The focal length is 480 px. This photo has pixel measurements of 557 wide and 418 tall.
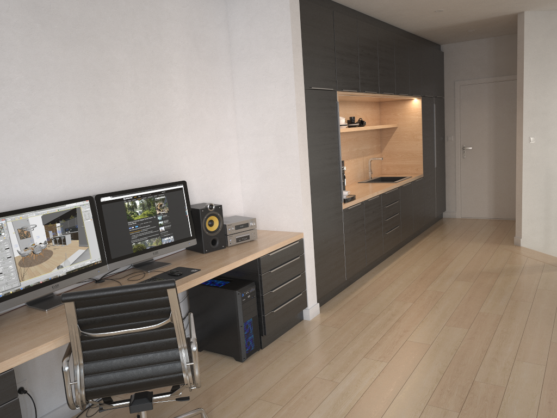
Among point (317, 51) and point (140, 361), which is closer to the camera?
point (140, 361)

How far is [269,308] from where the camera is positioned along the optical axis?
11.6 ft

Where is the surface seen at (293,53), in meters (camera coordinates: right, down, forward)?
(0.12, -1.19, 3.71)

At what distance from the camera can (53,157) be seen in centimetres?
272

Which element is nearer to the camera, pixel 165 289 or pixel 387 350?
pixel 165 289

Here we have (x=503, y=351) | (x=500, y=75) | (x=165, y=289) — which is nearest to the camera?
(x=165, y=289)

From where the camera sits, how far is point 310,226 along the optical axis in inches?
158

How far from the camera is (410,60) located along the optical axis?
6.07 meters

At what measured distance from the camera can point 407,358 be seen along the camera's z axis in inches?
129

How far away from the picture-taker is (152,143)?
3.33m

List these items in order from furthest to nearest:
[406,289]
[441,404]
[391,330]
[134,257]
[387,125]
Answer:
[387,125]
[406,289]
[391,330]
[134,257]
[441,404]

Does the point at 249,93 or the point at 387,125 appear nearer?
the point at 249,93

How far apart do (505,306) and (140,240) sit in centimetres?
300

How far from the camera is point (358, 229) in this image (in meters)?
4.86

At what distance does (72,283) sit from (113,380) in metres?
0.72

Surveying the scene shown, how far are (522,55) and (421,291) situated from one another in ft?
10.0

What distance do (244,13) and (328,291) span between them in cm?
247

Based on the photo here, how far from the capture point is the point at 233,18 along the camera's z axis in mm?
3936

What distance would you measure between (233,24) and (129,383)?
9.54ft

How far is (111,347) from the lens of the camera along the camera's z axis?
84.8 inches

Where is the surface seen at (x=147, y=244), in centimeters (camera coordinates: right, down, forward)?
(-85, 23, 311)

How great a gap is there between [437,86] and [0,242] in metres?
6.38

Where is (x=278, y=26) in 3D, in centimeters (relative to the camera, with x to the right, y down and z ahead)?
(0, -141, 373)
